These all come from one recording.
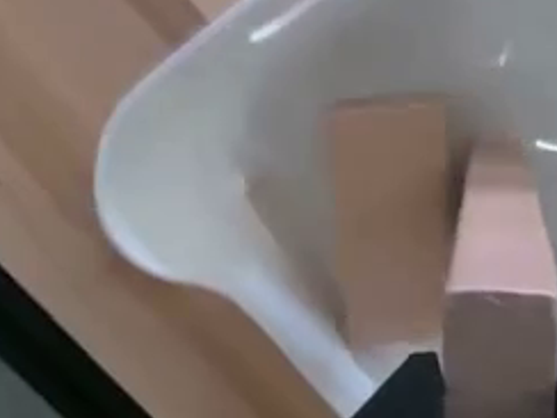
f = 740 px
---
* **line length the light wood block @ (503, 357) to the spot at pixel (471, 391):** 0.2 in
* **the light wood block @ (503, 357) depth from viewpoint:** 3.4 in
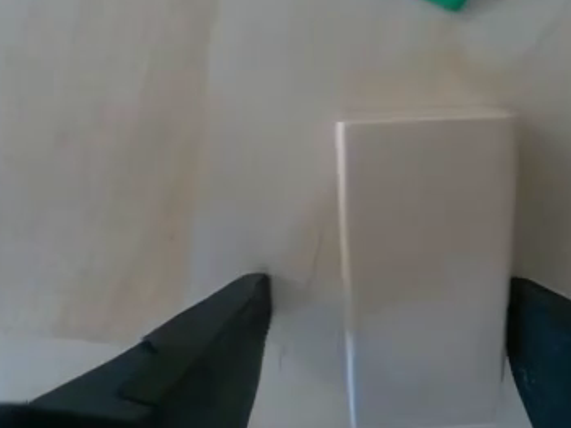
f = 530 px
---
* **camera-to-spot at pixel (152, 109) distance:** 4.1 in
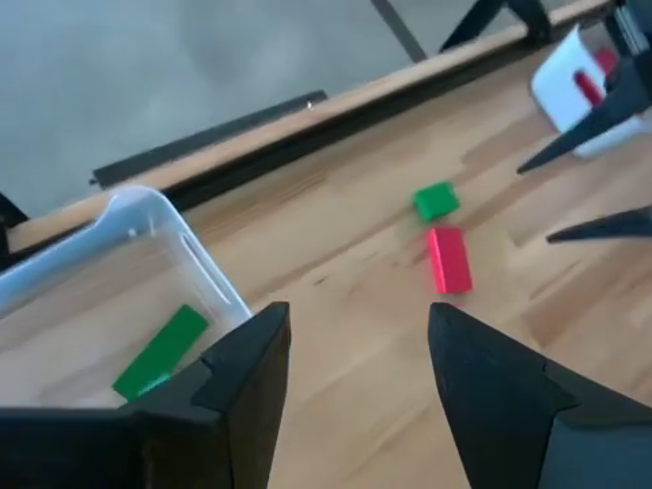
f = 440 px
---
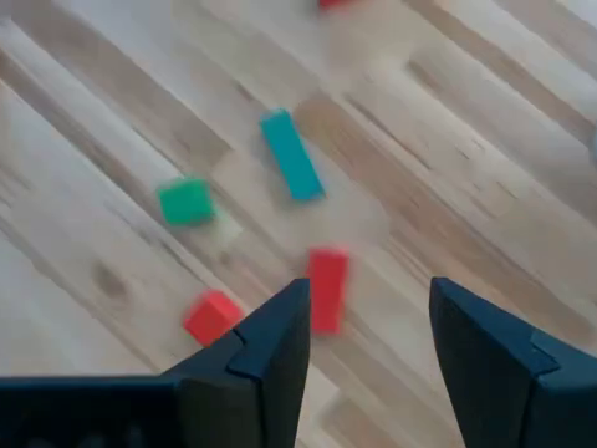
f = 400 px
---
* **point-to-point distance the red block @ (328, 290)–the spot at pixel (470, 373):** 9.2 in
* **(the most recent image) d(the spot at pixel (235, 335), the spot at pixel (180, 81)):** 12.6 in
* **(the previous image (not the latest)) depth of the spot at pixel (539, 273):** 17.7 in
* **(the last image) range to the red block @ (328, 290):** 12.2 in
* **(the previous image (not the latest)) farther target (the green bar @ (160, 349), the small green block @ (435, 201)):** the small green block
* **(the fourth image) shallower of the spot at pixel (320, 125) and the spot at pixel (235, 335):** the spot at pixel (235, 335)
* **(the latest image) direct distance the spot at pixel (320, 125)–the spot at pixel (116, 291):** 8.6 in
